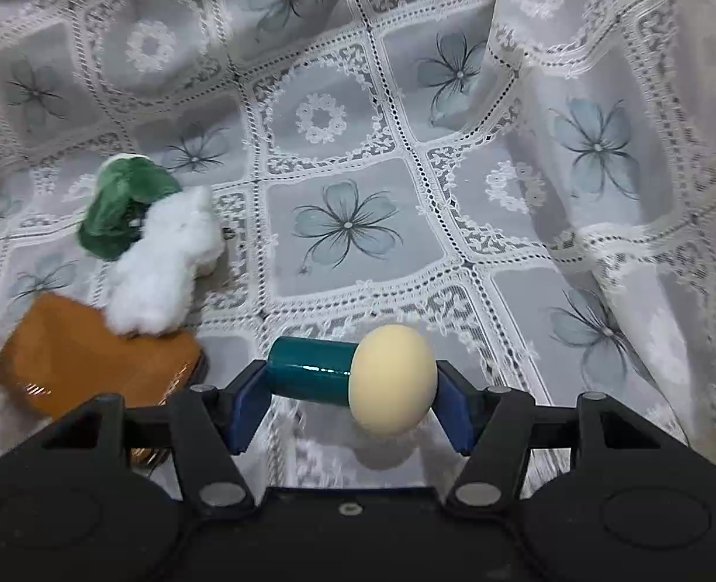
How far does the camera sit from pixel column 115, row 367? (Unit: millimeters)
around 204 mm
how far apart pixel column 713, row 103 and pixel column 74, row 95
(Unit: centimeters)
around 45.3 cm
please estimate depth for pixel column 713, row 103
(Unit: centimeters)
around 14.2 cm
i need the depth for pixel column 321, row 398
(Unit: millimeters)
around 131 mm
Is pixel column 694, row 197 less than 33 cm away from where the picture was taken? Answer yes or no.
yes
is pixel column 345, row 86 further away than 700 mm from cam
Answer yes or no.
no
